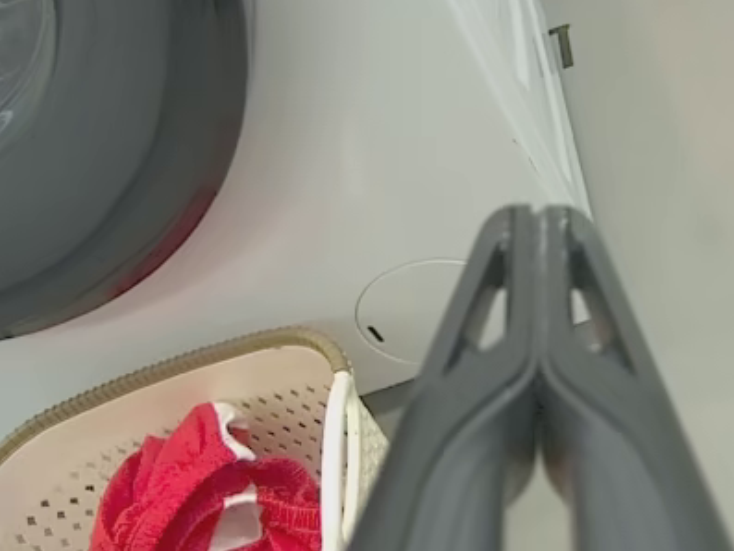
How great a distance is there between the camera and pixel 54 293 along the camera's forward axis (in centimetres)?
52.5

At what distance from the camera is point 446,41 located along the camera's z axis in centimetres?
45.9

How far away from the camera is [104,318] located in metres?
0.599

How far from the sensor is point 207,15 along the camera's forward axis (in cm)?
40.5

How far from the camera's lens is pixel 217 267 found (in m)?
0.566

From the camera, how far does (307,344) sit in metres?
0.558

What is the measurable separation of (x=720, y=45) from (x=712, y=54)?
13 mm

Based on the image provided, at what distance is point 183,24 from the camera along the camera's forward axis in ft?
1.351

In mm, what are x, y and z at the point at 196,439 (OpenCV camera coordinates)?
(-98, 94, 557)

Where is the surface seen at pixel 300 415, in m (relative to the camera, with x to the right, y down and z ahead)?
(-0.043, 0.090, 0.617)

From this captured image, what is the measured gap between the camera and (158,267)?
51.5 centimetres

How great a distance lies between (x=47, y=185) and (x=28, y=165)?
1.6 cm

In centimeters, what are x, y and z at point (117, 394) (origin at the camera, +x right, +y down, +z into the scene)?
(-15.7, 7.4, 61.3)

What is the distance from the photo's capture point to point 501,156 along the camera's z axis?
51.1cm

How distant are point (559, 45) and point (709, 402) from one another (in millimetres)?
481
